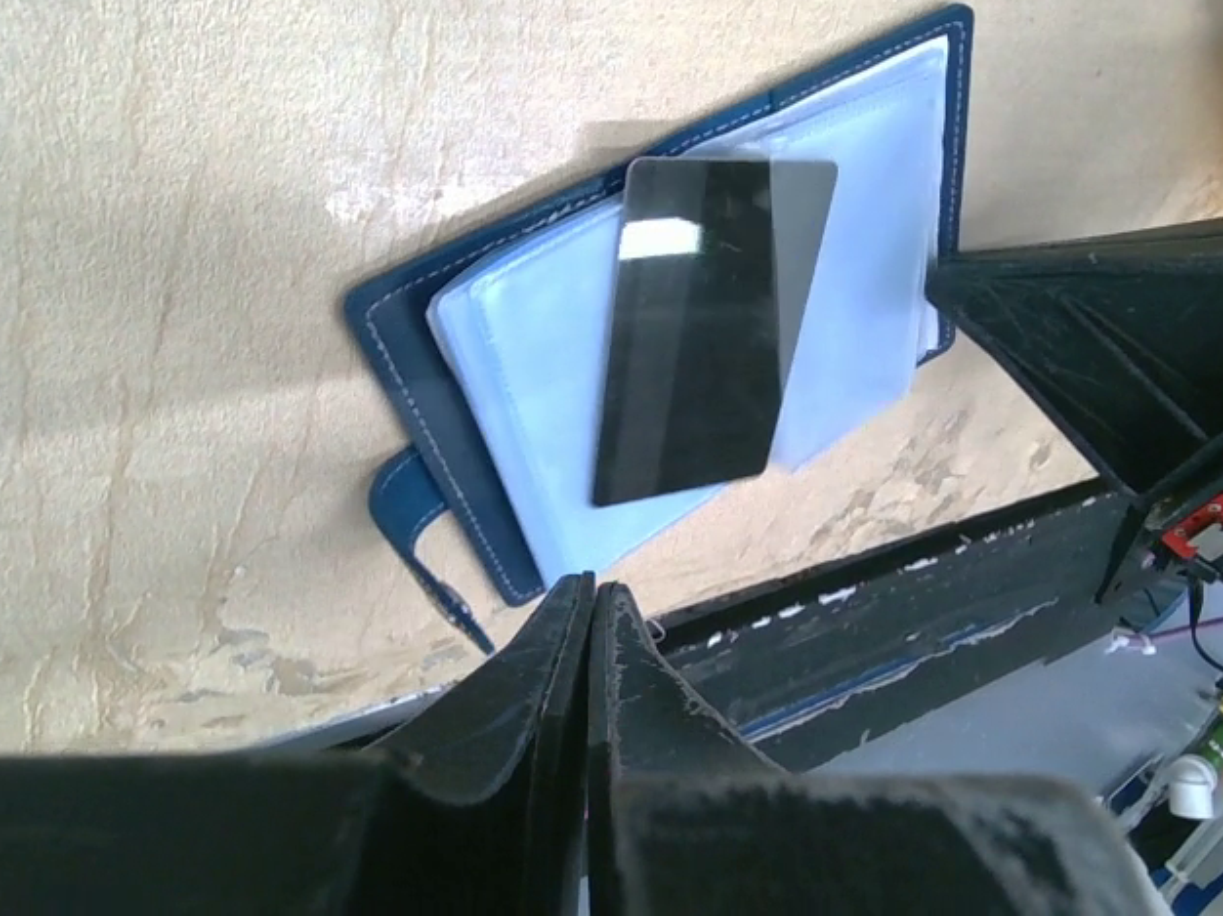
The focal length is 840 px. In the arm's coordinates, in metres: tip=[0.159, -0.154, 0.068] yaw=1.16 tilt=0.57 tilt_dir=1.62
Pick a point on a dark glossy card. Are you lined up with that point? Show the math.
Dark glossy card: at (721, 217)
Going straight down, the gripper lands at: (485, 449)
Error right in the picture ≈ 0.057 m
Error up in the picture ≈ 0.044 m
Picture right, in the arm's axes = (cos(yaw), sin(yaw)) = (cos(1.16), sin(1.16)) = (0.399, 0.917)
Picture up, in the arm's axes = (-sin(yaw), cos(yaw)) = (-0.917, 0.399)
Move = error right · picture right + error up · picture up = 0.057 · (0.399, 0.917) + 0.044 · (-0.917, 0.399) = (-0.018, 0.070) m
Goal = tip + move = (0.159, -0.154) + (-0.018, 0.070) = (0.141, -0.084) m
Length of the move = √((-0.018)² + 0.070²) = 0.072 m
Lined up (within 0.02 m)? 0.072 ≥ 0.02, so no
